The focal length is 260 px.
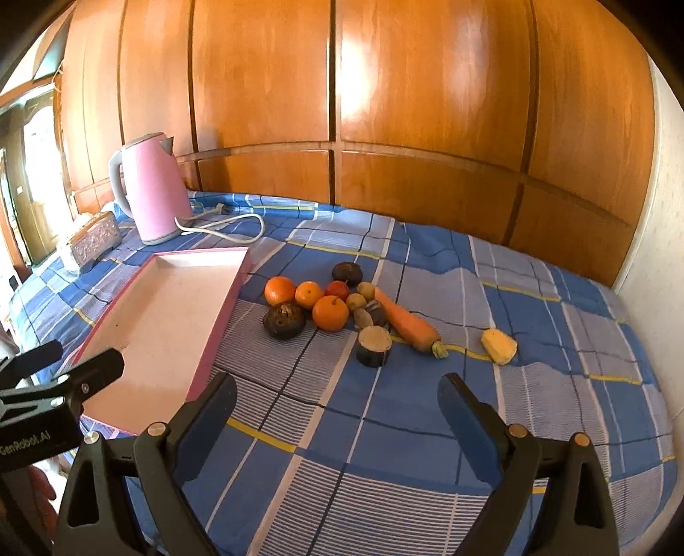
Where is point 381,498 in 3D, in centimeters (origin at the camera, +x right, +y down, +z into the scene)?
(3.4, 15.1, 15.5)

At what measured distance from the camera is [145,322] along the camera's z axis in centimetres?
28.7

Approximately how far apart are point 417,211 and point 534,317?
31.4cm

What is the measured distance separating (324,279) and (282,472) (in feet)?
0.86

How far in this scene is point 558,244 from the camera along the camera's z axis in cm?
42.5

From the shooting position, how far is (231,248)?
0.38 metres

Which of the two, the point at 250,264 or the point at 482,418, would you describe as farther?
the point at 250,264

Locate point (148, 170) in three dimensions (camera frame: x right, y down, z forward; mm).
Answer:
(-388, -264, 392)

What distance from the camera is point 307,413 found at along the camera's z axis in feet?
0.71

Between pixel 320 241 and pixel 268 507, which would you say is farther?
pixel 320 241

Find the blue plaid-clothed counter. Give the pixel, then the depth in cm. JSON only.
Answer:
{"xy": [427, 427], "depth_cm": 20.2}

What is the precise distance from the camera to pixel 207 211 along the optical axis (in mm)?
562

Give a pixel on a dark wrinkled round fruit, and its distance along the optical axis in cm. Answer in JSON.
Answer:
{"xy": [284, 321], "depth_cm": 27.9}

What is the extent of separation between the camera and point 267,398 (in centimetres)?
22.5

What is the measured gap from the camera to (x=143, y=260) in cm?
42.4

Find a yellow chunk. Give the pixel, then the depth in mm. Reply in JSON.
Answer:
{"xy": [498, 347], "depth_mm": 254}

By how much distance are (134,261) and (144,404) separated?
1.214 feet

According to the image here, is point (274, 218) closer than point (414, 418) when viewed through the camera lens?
No

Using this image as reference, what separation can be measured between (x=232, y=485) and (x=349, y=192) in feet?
1.76

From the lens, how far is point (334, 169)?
0.51 meters

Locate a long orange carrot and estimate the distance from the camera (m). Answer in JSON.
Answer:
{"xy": [406, 321], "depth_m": 0.285}
